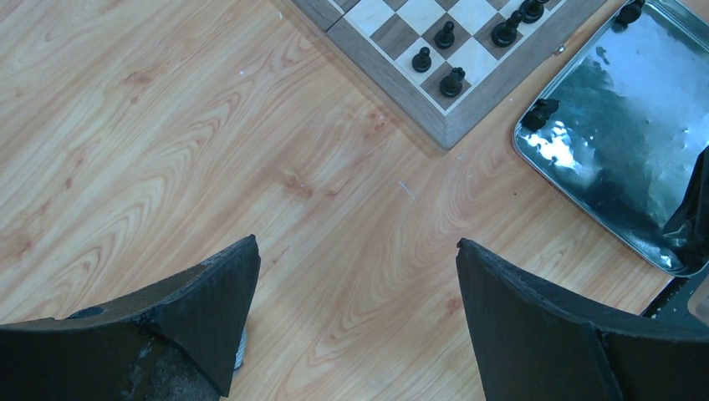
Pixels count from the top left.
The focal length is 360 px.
How far forward is the board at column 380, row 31, measured from the fingertips along where the gripper points? No need to be exact.
Answer:
22 centimetres more.
Figure out whether the board lies left or right of the hand.
Answer:
Going by the photo, right.
to reach the silver tray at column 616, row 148 do the jaws go right? (yes/no)
Answer:
yes
How far must I push the gripper forward so the fingertips line up with the silver tray? No need to be exact.
Answer:
15 centimetres from the fingertips.
